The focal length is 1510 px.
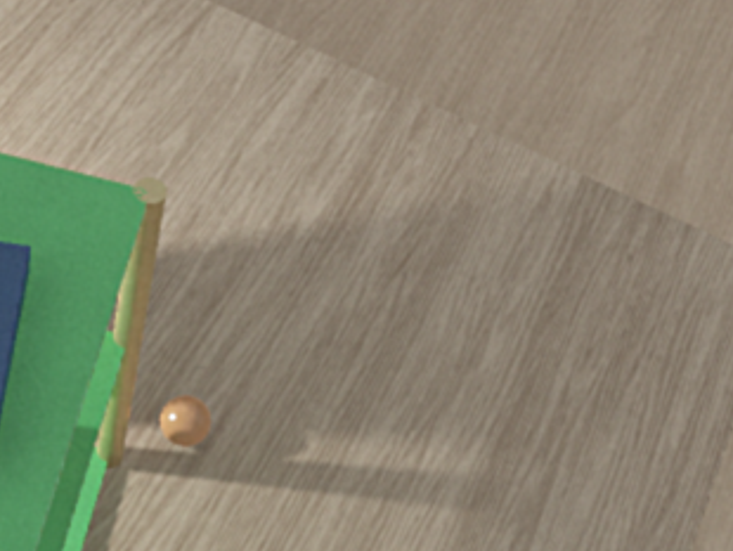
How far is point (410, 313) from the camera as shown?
55.38 inches

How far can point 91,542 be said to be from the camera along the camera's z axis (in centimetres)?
120.3

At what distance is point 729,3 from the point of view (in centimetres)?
287.1

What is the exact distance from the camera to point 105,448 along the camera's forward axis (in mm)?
1220

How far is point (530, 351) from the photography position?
141.0 centimetres

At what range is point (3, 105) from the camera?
57.18 inches

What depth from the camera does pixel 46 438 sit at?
33.52 inches

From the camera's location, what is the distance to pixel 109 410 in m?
1.174
